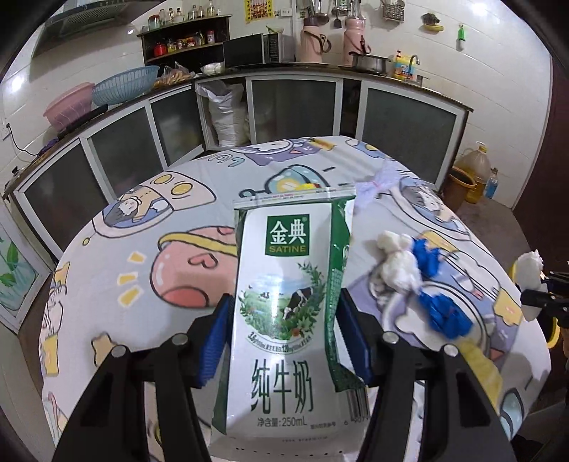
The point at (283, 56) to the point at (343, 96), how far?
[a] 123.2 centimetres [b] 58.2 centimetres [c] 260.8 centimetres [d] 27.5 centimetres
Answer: [b] 58.2 centimetres
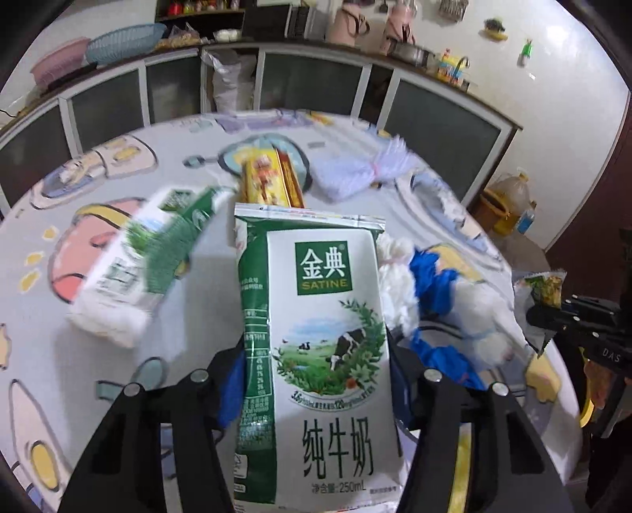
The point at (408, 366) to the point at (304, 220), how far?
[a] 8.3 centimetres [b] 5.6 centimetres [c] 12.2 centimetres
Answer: [a] 8.3 centimetres
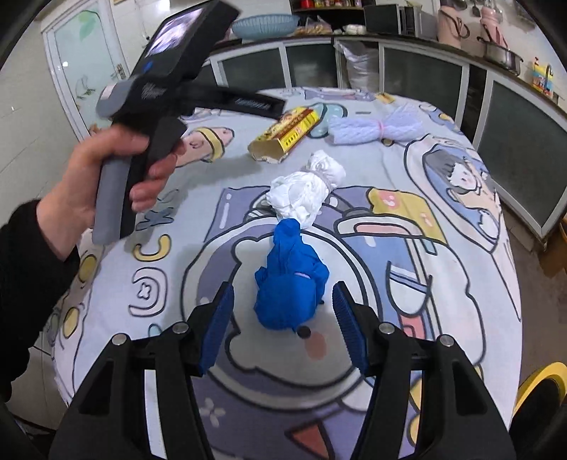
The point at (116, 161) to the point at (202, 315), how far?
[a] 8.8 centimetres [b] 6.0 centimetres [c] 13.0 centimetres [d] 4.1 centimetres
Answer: [c] 13.0 centimetres
